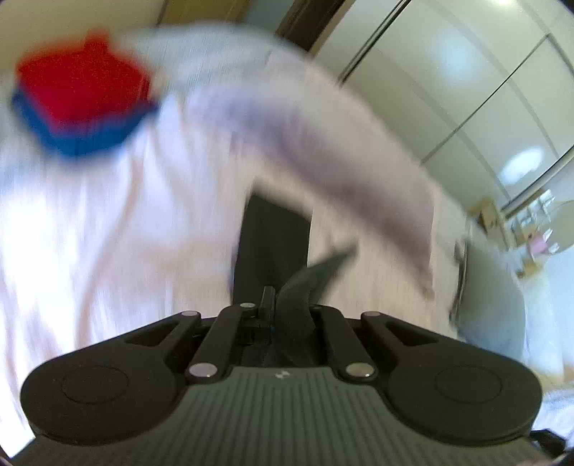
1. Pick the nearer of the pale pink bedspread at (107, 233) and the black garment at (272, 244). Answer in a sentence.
The pale pink bedspread is closer to the camera.
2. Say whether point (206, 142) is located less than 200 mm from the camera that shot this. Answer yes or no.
no
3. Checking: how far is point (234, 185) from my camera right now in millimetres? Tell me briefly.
Close to 502 mm.
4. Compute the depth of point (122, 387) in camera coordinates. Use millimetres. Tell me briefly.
Roughly 48 mm.
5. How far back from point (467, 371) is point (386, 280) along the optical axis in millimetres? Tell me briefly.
Looks like 533 mm.
